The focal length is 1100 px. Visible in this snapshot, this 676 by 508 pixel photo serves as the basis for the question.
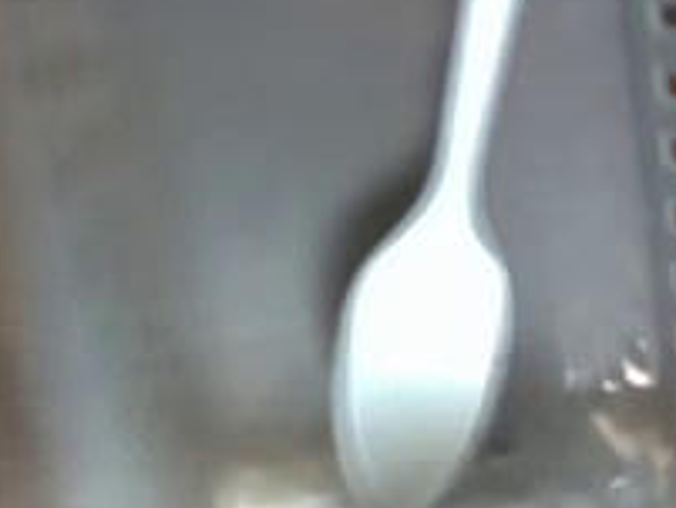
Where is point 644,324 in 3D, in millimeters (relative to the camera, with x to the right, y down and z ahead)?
(67, 16, 244)

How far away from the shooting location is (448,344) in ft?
0.78

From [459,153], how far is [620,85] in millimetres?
37

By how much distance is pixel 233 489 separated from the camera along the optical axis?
0.24 m

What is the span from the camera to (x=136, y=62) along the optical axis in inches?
8.47

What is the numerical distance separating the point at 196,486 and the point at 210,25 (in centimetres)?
9.9

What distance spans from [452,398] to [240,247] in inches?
2.29

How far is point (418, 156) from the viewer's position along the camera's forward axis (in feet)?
0.75

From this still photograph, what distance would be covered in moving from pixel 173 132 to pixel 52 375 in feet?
0.19

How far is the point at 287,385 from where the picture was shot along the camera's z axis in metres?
0.24

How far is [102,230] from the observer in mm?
222

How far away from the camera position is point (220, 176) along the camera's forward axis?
0.22 meters

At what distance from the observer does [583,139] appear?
23.1cm

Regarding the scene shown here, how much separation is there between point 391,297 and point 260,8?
0.07 metres

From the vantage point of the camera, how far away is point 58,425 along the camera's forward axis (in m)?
0.23

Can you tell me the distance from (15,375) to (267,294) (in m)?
0.06

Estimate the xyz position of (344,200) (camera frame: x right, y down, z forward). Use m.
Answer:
(0.001, -0.011, 0.228)

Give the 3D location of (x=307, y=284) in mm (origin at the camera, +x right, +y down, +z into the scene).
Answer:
(-7, 6, 231)
